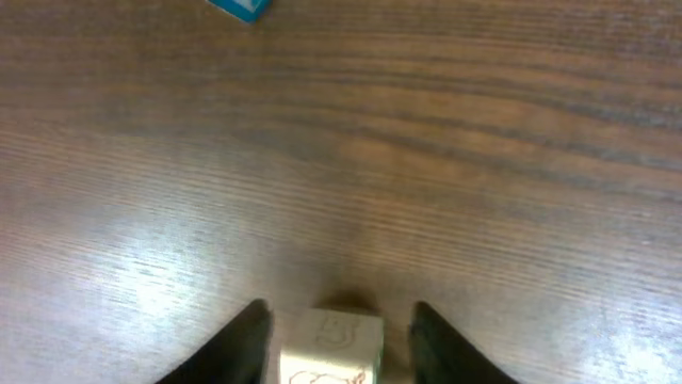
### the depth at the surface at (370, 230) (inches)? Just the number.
5.0

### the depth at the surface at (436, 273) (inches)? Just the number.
4.9

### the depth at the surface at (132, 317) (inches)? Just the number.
6.4

